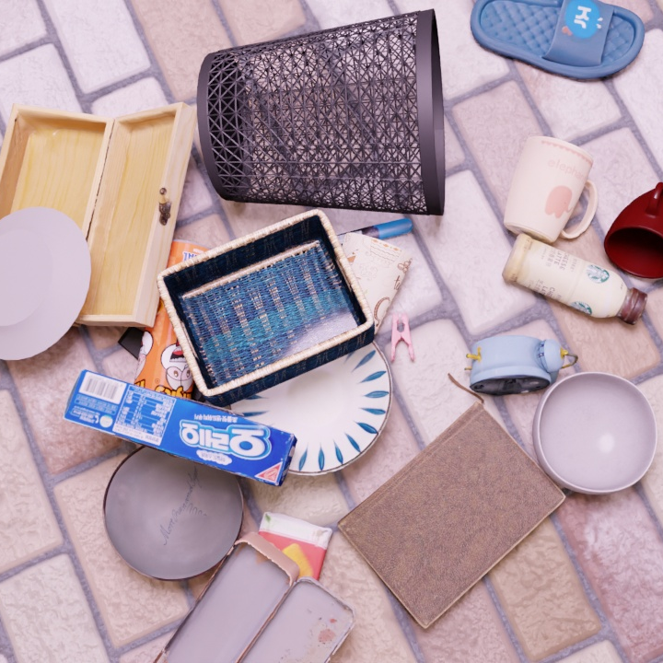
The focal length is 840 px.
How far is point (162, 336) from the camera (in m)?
0.905
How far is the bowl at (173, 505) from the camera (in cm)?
91.5
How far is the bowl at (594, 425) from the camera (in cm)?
92.7
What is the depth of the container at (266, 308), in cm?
87.6
